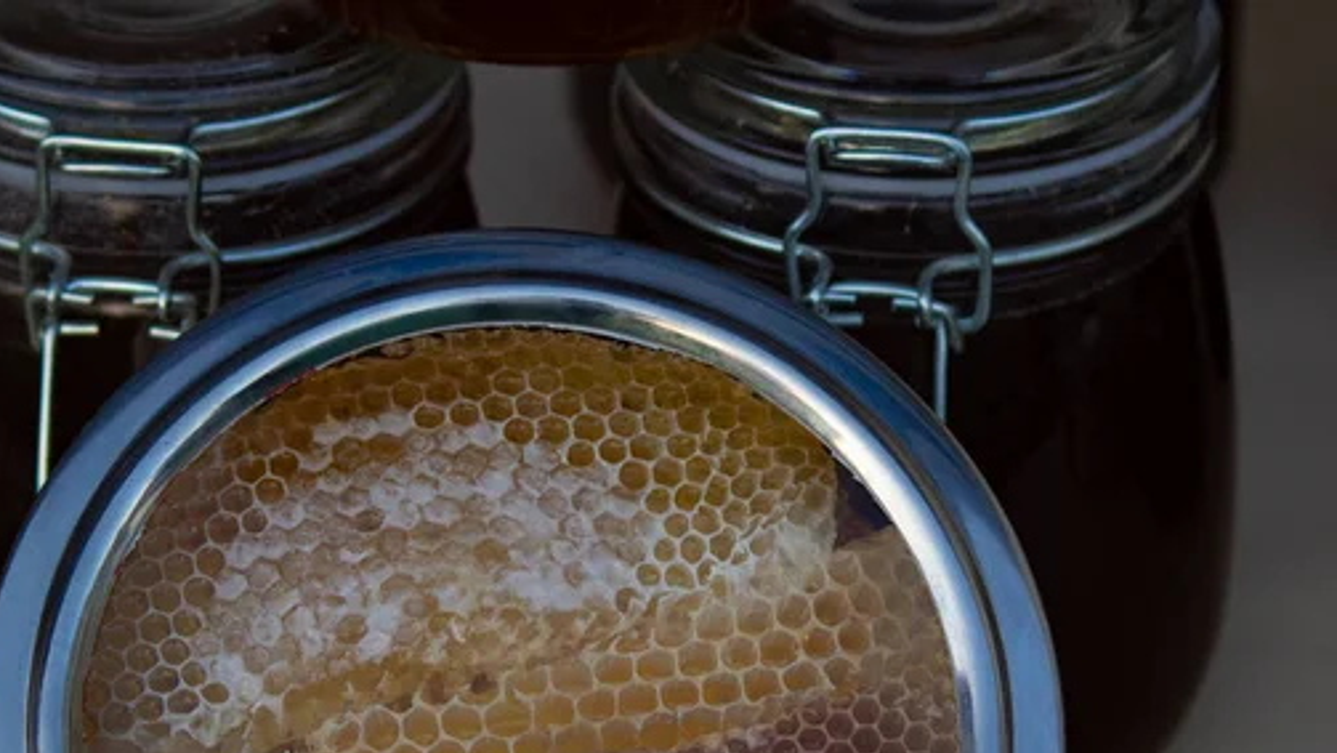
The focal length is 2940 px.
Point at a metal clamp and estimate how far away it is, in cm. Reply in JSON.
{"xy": [89, 294], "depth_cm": 43.4}
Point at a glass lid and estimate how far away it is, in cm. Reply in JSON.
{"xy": [522, 735], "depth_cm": 39.8}
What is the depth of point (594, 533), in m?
0.40
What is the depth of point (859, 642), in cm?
40.3
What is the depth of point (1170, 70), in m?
0.45
